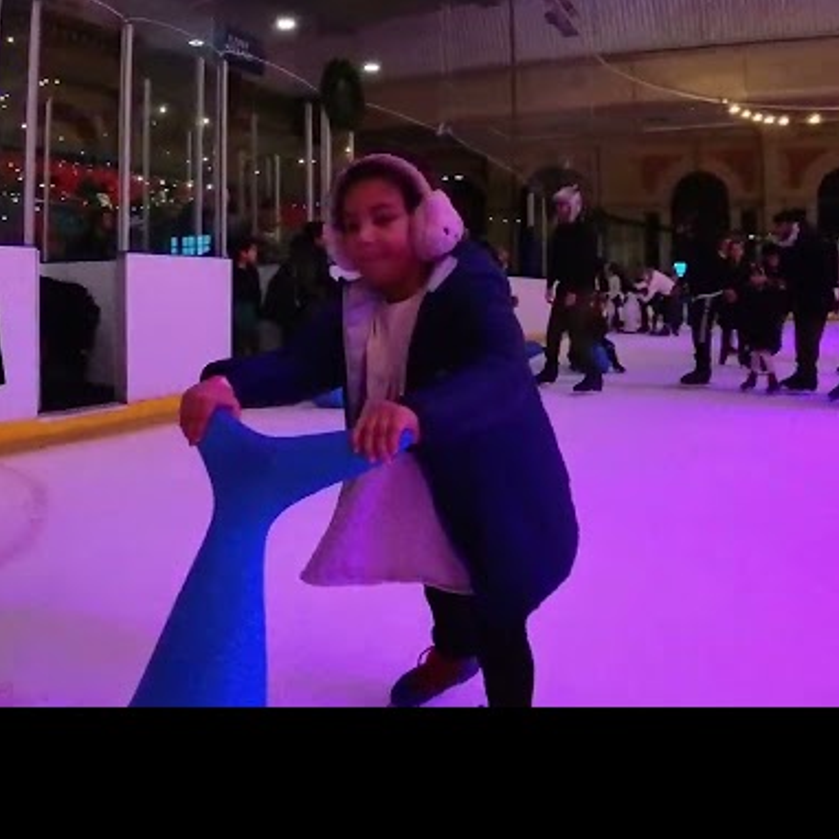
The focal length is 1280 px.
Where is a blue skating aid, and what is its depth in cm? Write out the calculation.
Position in the image: (238, 565)
Endpoints: (183, 706), (286, 438)
Span in pixels = sqrt((286 - 183)^2 + (706 - 438)^2) = 287 px
True span: about 49.0 cm
Distance from the camera = focal length * true span / span in pixels = 1280 * 49.0 / 287 = 218.5 cm
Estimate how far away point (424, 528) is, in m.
2.532
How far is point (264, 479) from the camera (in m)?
2.164
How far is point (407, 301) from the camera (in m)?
2.516
